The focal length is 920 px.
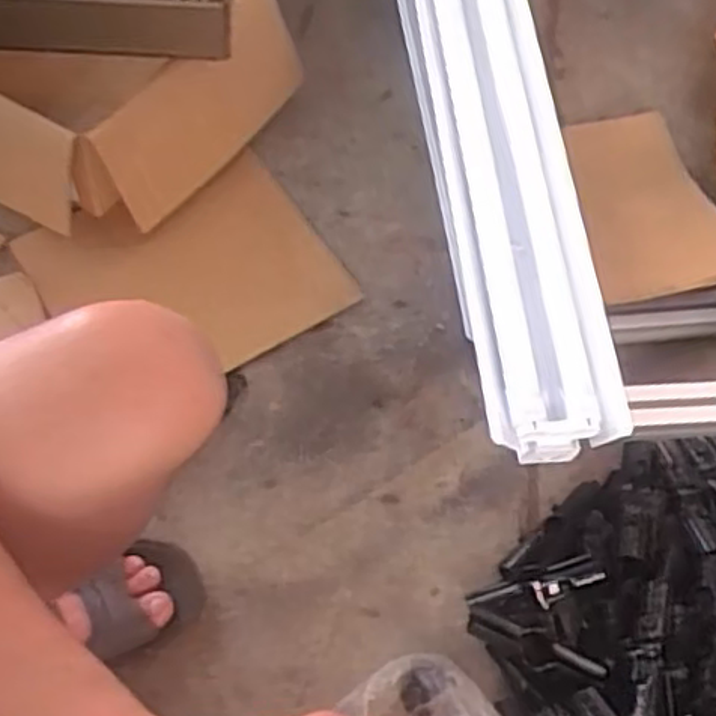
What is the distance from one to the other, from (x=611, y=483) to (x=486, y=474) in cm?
12.9

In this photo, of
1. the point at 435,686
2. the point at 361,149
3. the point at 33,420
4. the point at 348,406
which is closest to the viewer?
the point at 33,420

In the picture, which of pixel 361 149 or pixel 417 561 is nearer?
pixel 417 561

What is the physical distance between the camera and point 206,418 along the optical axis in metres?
0.522

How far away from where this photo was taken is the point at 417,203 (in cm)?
113.3

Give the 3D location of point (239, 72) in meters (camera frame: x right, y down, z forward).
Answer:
(-0.143, -0.346, 1.117)

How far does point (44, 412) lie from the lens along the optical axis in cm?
49.8

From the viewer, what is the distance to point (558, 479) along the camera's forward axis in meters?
0.963

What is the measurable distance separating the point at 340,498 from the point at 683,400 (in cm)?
35.2

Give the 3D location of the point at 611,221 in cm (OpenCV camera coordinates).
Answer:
(30.4, -16.3, 109.6)

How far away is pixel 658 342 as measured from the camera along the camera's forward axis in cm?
106.5

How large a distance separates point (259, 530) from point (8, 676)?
1.700 feet

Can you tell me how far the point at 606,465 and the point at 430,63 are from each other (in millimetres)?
577

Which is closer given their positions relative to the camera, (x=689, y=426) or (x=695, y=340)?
(x=689, y=426)

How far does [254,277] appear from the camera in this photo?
1063 millimetres

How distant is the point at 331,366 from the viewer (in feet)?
3.358

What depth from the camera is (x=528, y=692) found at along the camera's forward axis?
2.756 ft

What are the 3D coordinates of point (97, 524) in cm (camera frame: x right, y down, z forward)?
(-14.4, 9.2, 52.0)

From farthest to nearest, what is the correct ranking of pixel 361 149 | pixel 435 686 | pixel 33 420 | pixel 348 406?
1. pixel 361 149
2. pixel 348 406
3. pixel 435 686
4. pixel 33 420

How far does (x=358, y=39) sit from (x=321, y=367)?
507 millimetres

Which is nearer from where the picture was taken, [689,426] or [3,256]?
[689,426]

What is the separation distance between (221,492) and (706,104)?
0.833 m

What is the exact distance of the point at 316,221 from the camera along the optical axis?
3.672 ft
